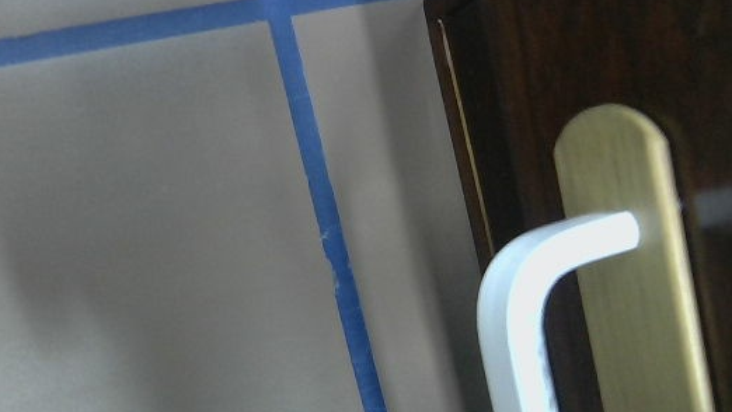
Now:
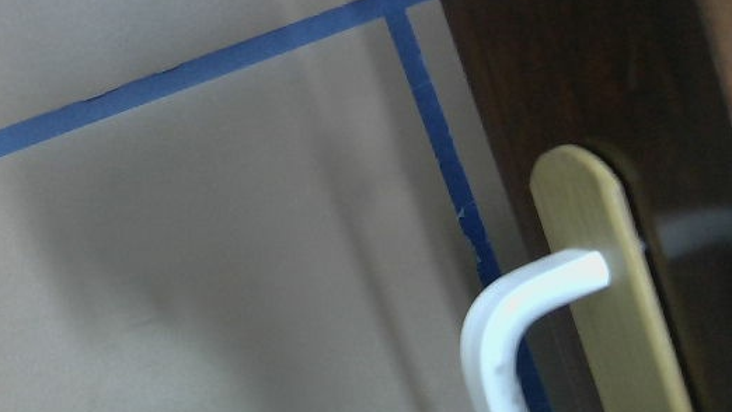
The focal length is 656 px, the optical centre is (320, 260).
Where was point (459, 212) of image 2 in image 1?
[323, 233]
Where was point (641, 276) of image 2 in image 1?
moved
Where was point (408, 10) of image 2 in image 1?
[294, 19]
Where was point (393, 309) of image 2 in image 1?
[242, 326]
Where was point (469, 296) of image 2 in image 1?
[325, 319]
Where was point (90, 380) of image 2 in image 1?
out of view
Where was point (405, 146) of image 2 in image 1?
[275, 157]
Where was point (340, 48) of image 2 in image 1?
[217, 45]
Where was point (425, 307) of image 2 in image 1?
[276, 328]
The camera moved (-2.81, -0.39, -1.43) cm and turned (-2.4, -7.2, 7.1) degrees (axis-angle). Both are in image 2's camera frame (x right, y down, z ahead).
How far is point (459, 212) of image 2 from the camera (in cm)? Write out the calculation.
Same point in image 1: (323, 233)
Lens distortion: small
Corrected for the turn = (323, 233) rotated by (2.4, 7.2, -7.1) degrees = (401, 200)
Parallax in x = 401 − 459 = -58 px
Pixels from centre = 401 − 320 = 81 px
Depth = (focal length × move right − pixels from centre × move ahead) / parallax = (656 × (-2.81) − 81 × (-1.43)) / (-58) = (-1843.36 − (-115.83)) / (-58) = -1727.53 / (-58) = 29.8 cm
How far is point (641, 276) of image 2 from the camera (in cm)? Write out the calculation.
Same point in image 1: it moved, so can't triangulate
Depth ≈ 15.3 cm
